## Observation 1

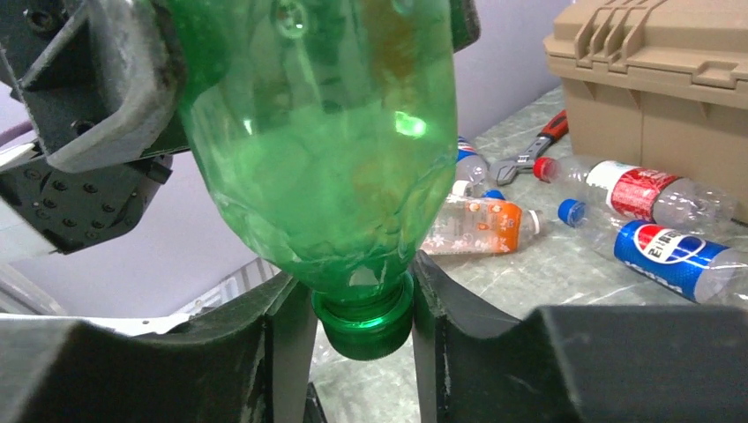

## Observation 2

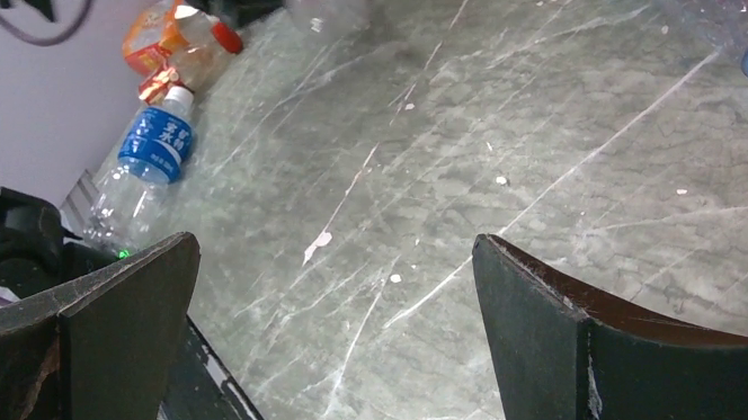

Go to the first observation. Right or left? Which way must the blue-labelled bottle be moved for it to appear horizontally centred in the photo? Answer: left
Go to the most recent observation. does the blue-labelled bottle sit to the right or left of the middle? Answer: left
